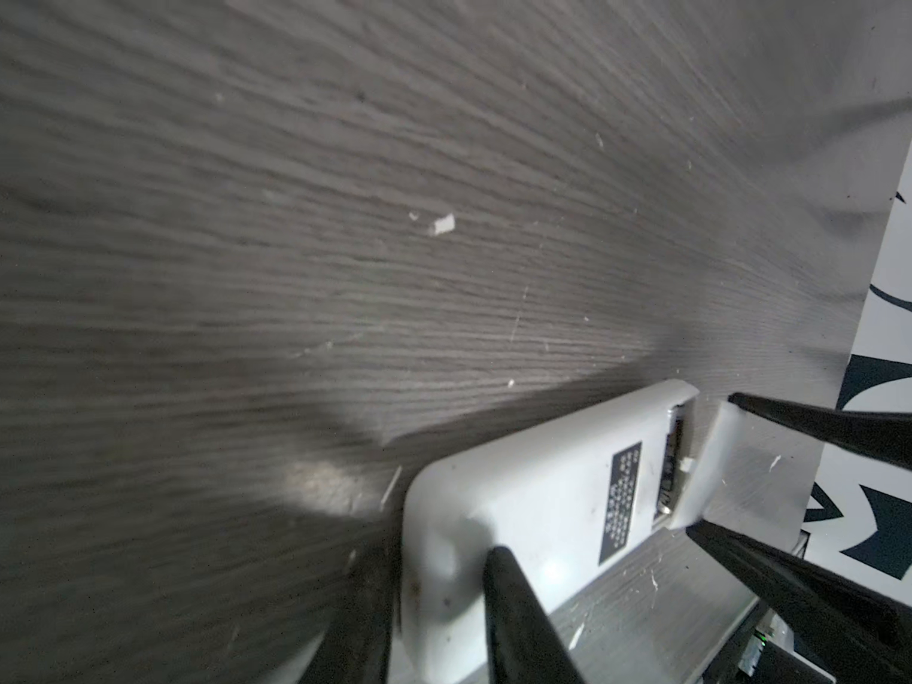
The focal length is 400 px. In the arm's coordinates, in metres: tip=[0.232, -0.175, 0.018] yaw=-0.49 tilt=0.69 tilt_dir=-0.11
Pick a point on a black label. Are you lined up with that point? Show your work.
Black label: at (626, 462)
Spot straight below the gripper: (429, 576)
Error right in the image ≈ 0.070 m
Error up in the image ≈ 0.008 m
Image right, in the arm's axes = (cos(yaw), sin(yaw)) = (cos(-0.49), sin(-0.49)) = (0.882, -0.471)
Image up, in the arm's axes = (-sin(yaw), cos(yaw)) = (0.471, 0.882)
Move = error right · image right + error up · image up = 0.070 · (0.882, -0.471) + 0.008 · (0.471, 0.882) = (0.066, -0.026) m
Target = tip + move = (0.232, -0.175) + (0.066, -0.026) = (0.298, -0.201) m
Distance to move = √(0.066² + (-0.026)²) = 0.071 m
Lined up (within 0.02 m)? 0.071 ≥ 0.02, so no
